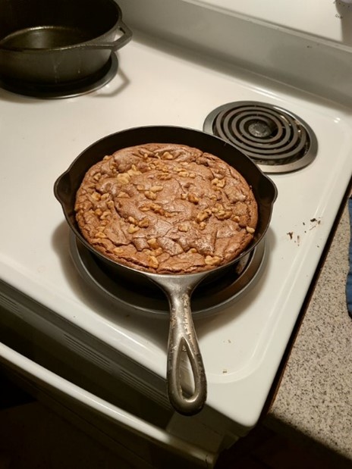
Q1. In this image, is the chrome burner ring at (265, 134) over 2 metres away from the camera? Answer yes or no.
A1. No.

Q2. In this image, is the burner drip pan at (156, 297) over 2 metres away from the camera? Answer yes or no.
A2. No.

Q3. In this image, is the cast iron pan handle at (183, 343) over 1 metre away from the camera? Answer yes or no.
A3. No.

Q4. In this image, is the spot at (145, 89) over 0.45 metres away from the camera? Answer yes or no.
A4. Yes.

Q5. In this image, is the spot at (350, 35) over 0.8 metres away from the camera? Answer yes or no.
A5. Yes.

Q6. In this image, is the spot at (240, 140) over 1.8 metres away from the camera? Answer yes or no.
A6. No.

